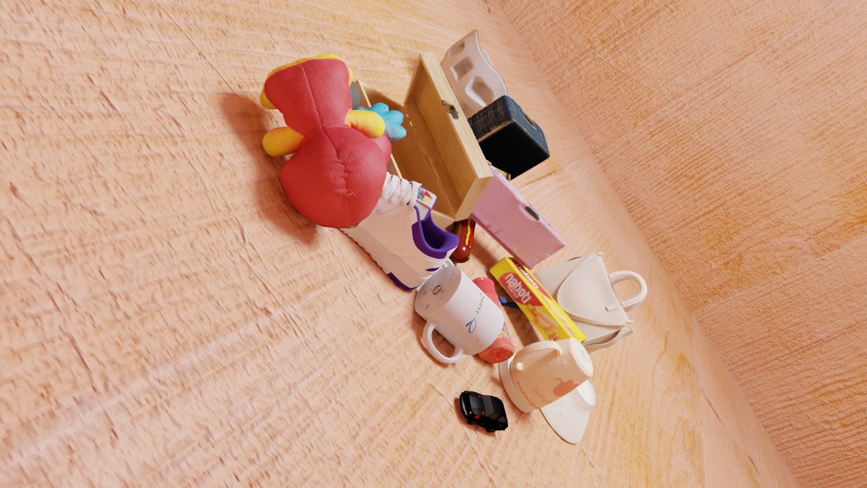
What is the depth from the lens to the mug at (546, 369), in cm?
93.7
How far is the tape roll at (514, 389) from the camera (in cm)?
98.4
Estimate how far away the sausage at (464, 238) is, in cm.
107.8
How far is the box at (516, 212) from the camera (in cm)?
107.9
